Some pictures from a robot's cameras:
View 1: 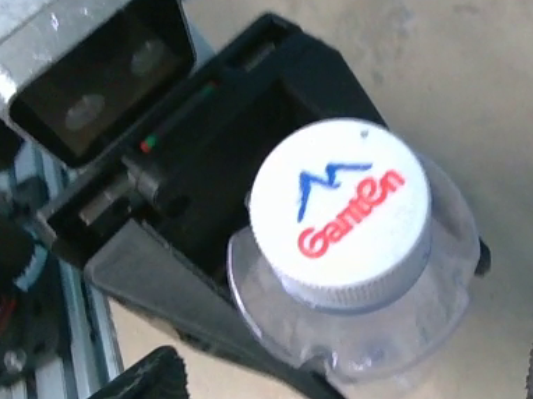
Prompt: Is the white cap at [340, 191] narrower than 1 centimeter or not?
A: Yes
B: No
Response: B

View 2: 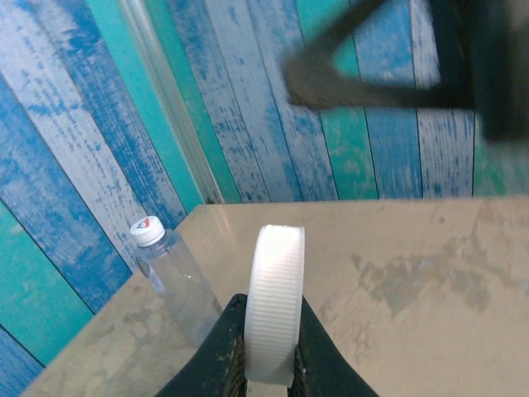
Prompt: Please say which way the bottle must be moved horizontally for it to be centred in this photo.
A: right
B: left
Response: A

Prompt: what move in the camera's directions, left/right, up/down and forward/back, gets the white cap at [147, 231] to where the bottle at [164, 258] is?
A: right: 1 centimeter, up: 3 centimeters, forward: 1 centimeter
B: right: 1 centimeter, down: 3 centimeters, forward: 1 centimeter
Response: B

